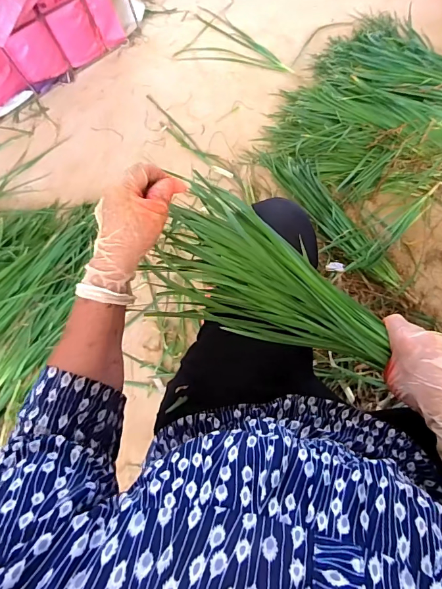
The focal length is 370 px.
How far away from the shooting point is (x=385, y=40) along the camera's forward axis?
112.2 centimetres

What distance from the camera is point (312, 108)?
107.8 centimetres

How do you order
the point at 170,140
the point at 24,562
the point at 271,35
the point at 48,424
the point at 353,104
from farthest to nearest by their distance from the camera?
the point at 271,35
the point at 170,140
the point at 353,104
the point at 48,424
the point at 24,562

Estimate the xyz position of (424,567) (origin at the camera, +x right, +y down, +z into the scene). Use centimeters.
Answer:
(12.5, 16.5, 23.0)

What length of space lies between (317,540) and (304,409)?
0.235 metres

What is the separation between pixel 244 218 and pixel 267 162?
64.8cm

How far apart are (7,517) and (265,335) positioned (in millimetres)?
301

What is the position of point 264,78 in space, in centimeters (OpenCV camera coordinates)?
(15.2, -73.9, 121.0)

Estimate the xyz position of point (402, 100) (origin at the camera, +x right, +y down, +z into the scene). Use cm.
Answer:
(50.9, -54.2, 95.5)

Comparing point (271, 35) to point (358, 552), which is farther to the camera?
point (271, 35)

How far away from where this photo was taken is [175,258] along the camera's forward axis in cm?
46.4

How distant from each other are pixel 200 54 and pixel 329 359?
1.139m

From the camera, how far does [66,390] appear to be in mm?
394

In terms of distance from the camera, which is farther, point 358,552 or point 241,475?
point 241,475

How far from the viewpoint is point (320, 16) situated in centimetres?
128.9

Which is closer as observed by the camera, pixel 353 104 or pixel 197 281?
pixel 197 281

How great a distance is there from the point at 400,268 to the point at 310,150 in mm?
435

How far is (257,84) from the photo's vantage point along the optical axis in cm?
120.6

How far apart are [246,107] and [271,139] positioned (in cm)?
16.8

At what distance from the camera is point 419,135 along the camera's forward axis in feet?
3.120

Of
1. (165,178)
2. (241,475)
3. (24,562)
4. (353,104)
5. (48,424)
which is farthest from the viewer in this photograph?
(353,104)

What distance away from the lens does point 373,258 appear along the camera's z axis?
89.7 centimetres

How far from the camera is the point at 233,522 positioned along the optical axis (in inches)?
9.35
